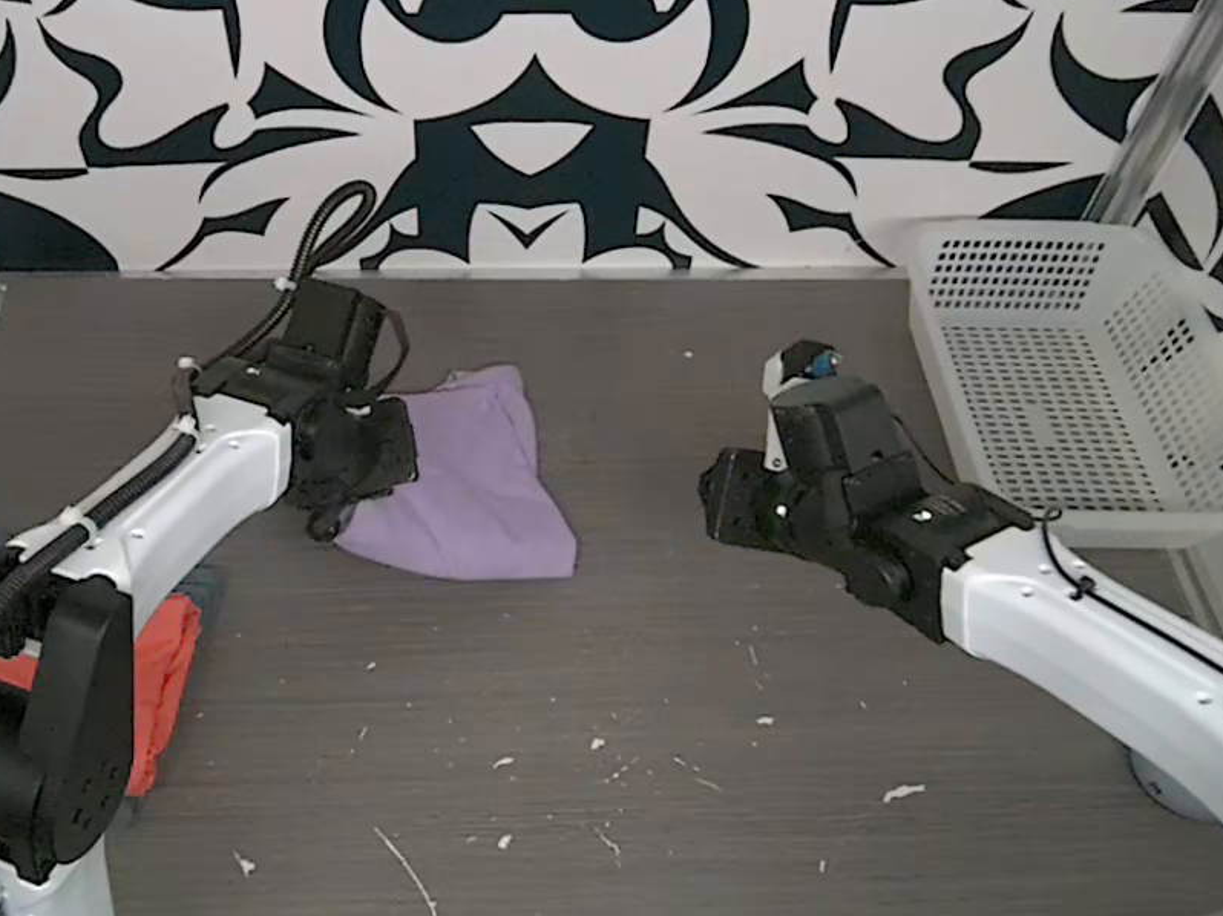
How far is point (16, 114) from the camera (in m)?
1.124
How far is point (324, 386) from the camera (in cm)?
69.9
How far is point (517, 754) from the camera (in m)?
0.906
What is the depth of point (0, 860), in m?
0.523
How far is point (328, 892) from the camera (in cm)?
84.1
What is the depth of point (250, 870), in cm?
85.0
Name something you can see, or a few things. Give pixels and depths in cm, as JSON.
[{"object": "white plastic basket", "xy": [1085, 389], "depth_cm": 113.9}]
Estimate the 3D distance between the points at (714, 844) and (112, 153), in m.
0.846
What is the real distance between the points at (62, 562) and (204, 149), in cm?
71.0
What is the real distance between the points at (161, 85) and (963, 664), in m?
0.863
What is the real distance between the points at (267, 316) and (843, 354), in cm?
65.3
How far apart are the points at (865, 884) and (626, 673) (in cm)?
23.2
